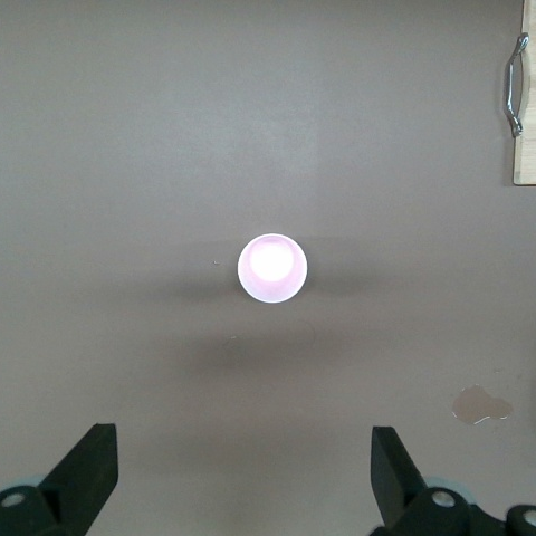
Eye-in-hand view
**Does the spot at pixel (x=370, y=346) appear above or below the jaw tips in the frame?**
In the frame, the spot at pixel (x=370, y=346) is above the jaw tips.

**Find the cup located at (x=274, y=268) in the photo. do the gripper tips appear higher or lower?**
In the photo, the gripper tips appear lower than the cup located at (x=274, y=268).

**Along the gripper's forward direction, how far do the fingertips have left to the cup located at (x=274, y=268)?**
38.9 cm or so.

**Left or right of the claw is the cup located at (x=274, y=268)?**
Right.

